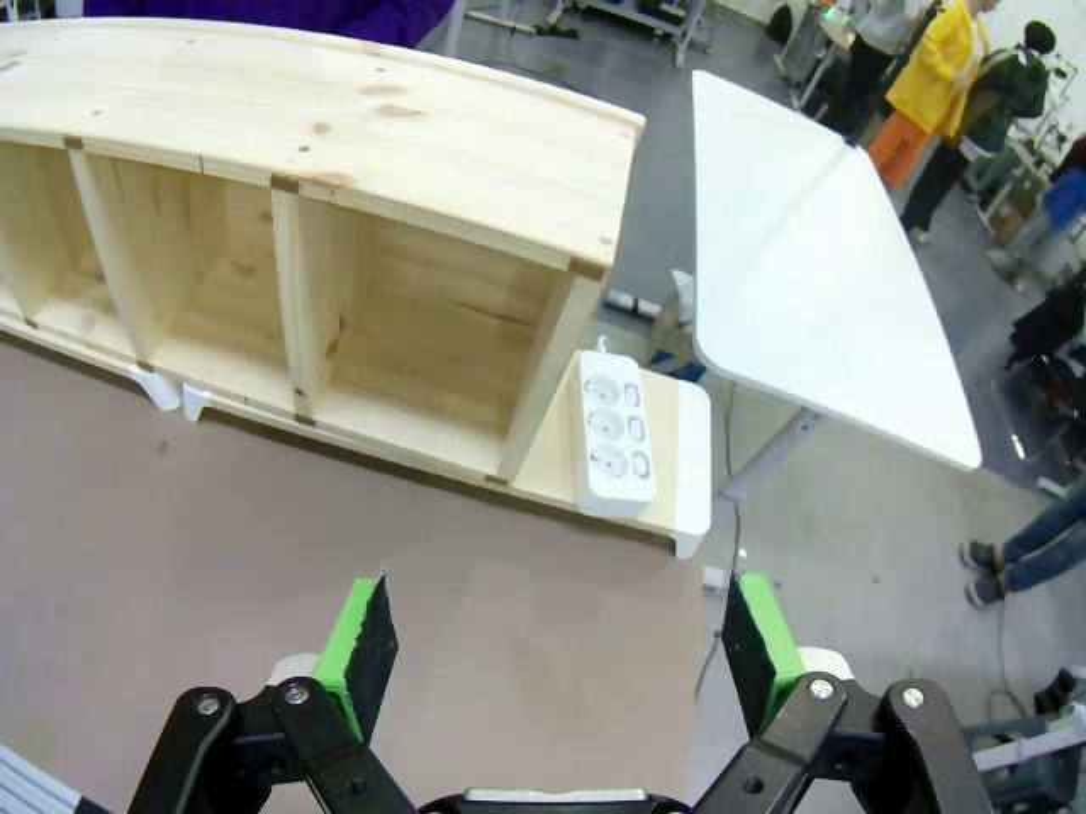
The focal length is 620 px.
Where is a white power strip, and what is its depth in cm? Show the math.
Position in the image: (613, 448)
Edges: (574, 436), (649, 432)
Apparent size = √((649 - 574)² + (436 - 432)²) = 75 px
Actual size ≈ 7.5 cm
Depth = focal length × actual size / apparent size = 620 × 7.5 / 75 = 62.0 cm
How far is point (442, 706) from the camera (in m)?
0.497
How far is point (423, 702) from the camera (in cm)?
49.4
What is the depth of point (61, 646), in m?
0.416
